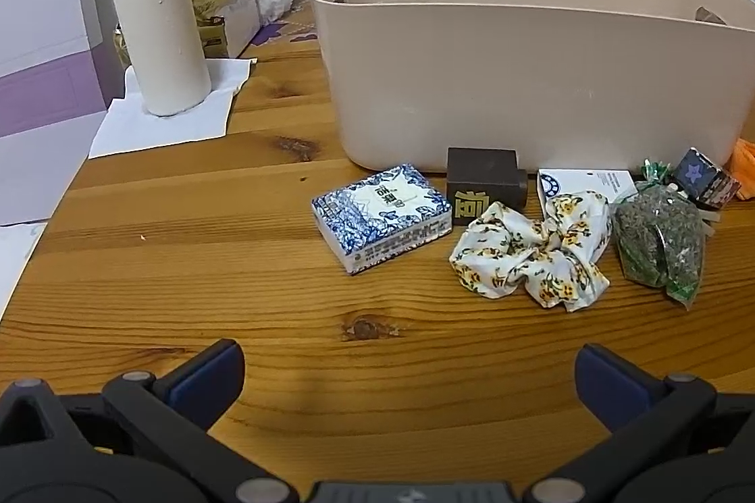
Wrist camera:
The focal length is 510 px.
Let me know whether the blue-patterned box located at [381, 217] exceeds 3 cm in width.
yes
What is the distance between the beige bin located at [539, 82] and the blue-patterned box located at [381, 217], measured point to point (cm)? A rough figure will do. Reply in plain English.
The vector from the beige bin located at [539, 82] to the blue-patterned box located at [381, 217] has a length of 11 cm.
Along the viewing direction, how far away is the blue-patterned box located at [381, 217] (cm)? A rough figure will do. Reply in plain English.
Looking through the camera, the blue-patterned box located at [381, 217] is about 27 cm away.
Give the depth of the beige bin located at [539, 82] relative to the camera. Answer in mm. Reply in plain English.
The camera is separated from the beige bin located at [539, 82] by 264 mm.
